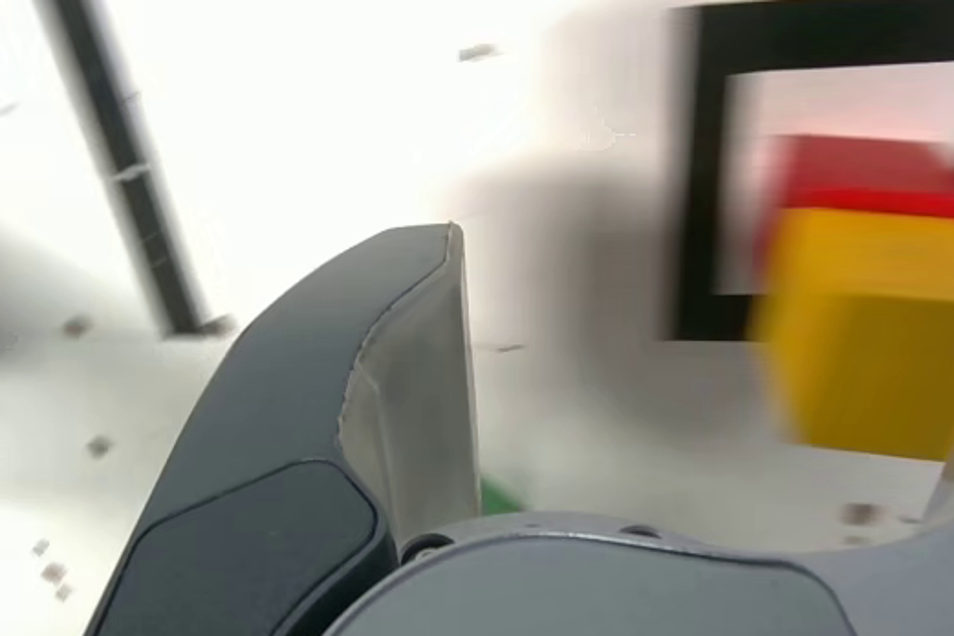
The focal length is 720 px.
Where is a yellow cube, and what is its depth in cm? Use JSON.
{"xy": [885, 316], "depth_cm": 14.0}
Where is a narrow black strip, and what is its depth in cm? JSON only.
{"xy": [70, 13], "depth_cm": 22.0}
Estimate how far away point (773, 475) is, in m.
0.263
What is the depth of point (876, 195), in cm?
16.6
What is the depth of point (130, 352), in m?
0.290
